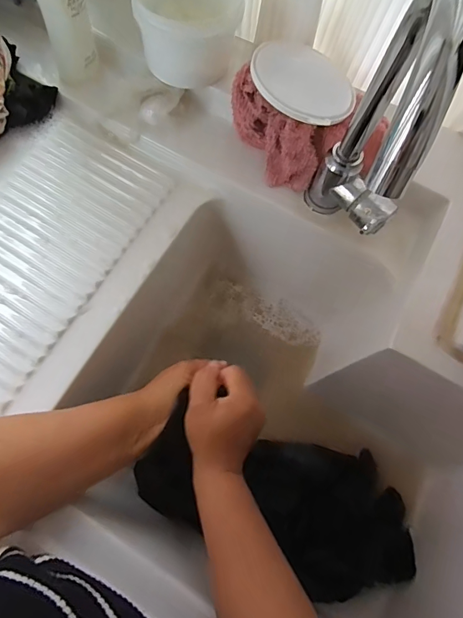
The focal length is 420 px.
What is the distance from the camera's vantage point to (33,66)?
53.9 cm

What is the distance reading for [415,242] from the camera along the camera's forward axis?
19.69 inches

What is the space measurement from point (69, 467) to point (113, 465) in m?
0.044

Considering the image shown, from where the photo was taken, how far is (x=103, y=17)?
1.886 ft

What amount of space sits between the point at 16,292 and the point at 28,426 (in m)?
0.159

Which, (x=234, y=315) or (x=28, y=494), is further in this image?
(x=234, y=315)

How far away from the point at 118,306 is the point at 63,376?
0.093 metres

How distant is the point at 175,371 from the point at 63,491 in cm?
14.6

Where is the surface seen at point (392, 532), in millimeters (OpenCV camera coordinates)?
(193, 267, 567)

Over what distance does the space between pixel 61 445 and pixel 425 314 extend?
36.7 centimetres

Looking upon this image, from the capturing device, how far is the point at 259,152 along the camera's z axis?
51.4 centimetres

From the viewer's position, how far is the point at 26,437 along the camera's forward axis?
0.349 m

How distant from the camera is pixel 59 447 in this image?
0.364 m

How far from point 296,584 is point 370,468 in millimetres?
251

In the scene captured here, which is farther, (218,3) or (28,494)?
(218,3)

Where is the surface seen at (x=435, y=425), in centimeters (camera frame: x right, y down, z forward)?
(24.9, 13.8, 56.1)

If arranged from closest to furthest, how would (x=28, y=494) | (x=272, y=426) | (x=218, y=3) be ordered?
(x=28, y=494) → (x=218, y=3) → (x=272, y=426)

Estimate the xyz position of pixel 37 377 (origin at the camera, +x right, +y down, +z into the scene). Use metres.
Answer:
(-0.200, 0.068, 0.424)

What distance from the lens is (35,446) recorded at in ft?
1.152

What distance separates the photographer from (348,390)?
0.582 metres

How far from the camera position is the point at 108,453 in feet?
1.287

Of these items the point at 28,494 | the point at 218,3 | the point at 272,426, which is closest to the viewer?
the point at 28,494
